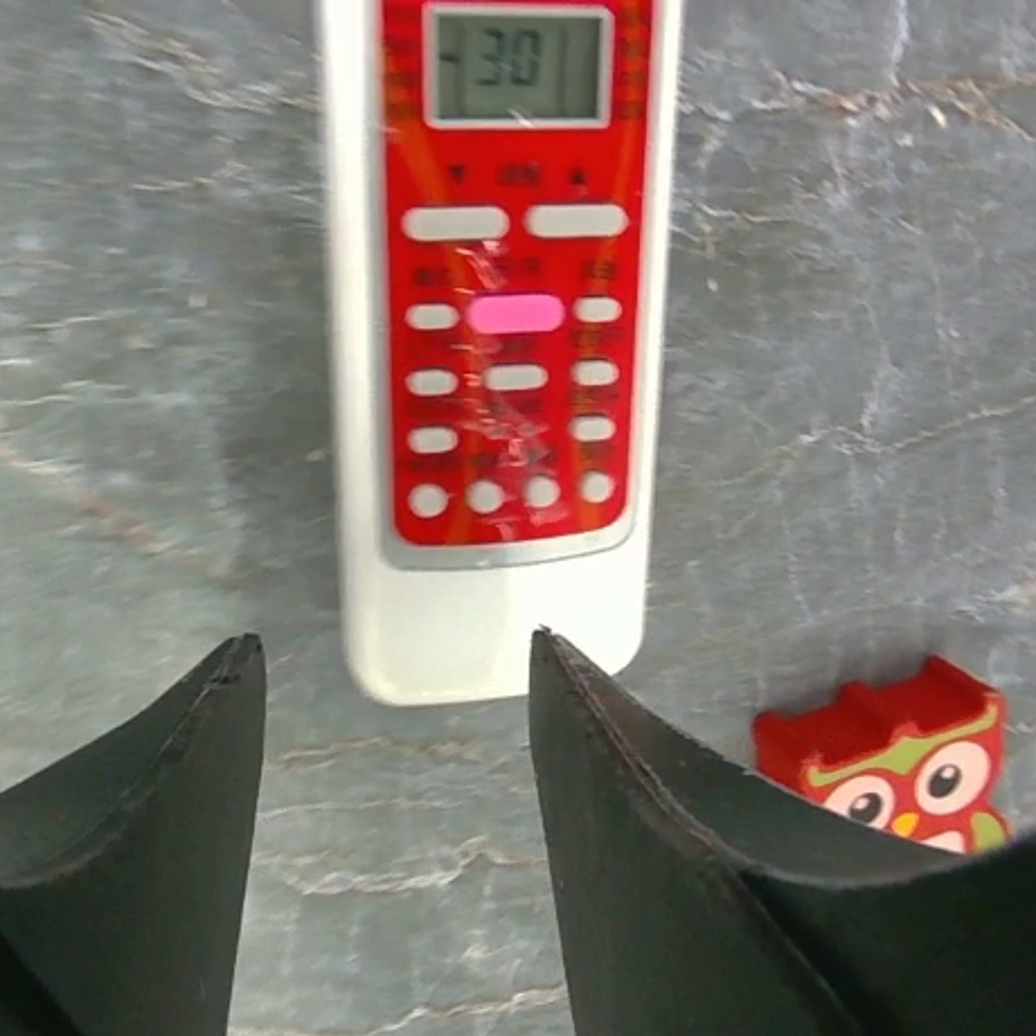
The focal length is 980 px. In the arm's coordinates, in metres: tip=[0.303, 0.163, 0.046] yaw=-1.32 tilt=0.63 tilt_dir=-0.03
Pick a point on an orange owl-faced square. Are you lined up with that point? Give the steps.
Orange owl-faced square: at (890, 755)
Where the gripper would land if lowered vertically: (378, 619)
Error right in the picture ≈ 0.106 m
Error up in the picture ≈ -0.039 m
Picture right, in the arm's axes = (cos(yaw), sin(yaw)) = (cos(-1.32), sin(-1.32)) = (0.248, -0.969)
Picture up, in the arm's axes = (-sin(yaw), cos(yaw)) = (0.969, 0.248)
Move = error right * picture right + error up * picture up = 0.106 * (0.248, -0.969) + (-0.039) * (0.969, 0.248) = (-0.012, -0.112) m
Goal = tip + move = (0.303, 0.163) + (-0.012, -0.112) = (0.291, 0.051) m
Distance to move = sqrt((-0.012)^2 + (-0.112)^2) = 0.113 m
Lined up (within 0.02 m)? 0.113 >= 0.02, so no
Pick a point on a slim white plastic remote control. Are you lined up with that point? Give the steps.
Slim white plastic remote control: at (498, 102)
Where the gripper would land if lowered vertically: (378, 619)
Error right in the picture ≈ 0.017 m
Error up in the picture ≈ 0.080 m
Picture right, in the arm's axes = (cos(yaw), sin(yaw)) = (cos(-1.32), sin(-1.32)) = (0.248, -0.969)
Picture up, in the arm's axes = (-sin(yaw), cos(yaw)) = (0.969, 0.248)
Move = error right * picture right + error up * picture up = 0.017 * (0.248, -0.969) + 0.080 * (0.969, 0.248) = (0.082, 0.003) m
Goal = tip + move = (0.303, 0.163) + (0.082, 0.003) = (0.385, 0.166) m
Distance to move = sqrt(0.082^2 + 0.003^2) = 0.082 m
Lined up (within 0.02 m)? 0.082 >= 0.02, so no
